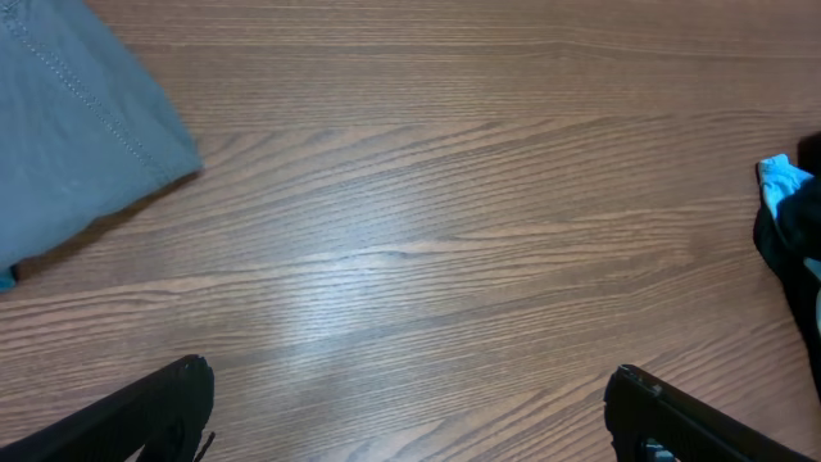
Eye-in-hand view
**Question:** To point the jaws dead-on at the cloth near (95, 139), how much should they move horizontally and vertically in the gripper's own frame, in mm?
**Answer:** 219 millimeters to the left / 4 millimeters up

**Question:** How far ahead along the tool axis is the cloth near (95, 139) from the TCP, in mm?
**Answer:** around 214 millimeters

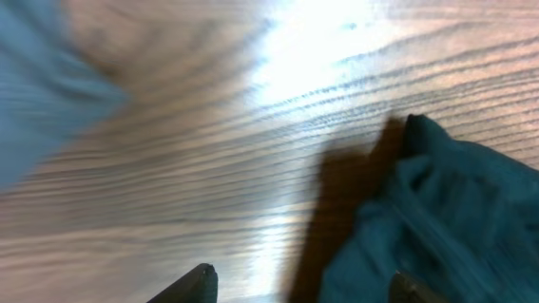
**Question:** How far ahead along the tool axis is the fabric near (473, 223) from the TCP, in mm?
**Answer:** around 76 millimeters

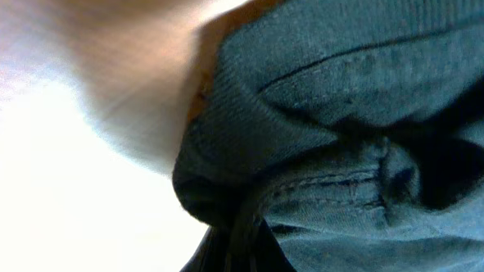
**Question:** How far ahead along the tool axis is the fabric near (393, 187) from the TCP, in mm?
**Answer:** around 18 millimeters

